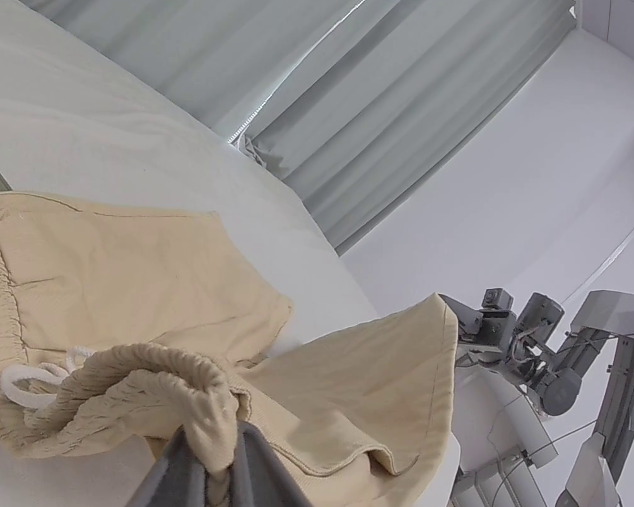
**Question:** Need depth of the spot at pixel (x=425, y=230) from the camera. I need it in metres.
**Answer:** Approx. 2.37 meters

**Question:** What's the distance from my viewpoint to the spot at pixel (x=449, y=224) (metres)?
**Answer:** Approx. 2.32 meters

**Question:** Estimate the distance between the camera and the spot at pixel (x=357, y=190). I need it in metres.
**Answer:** Approx. 2.10 meters

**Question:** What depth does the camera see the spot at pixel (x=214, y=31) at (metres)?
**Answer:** Approx. 0.99 meters

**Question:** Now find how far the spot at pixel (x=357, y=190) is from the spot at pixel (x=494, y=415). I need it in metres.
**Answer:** Approx. 2.02 meters

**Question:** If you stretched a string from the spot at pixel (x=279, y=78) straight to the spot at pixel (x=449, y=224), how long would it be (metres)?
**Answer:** Approx. 1.57 meters

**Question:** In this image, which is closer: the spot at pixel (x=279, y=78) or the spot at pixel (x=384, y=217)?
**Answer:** The spot at pixel (x=279, y=78)

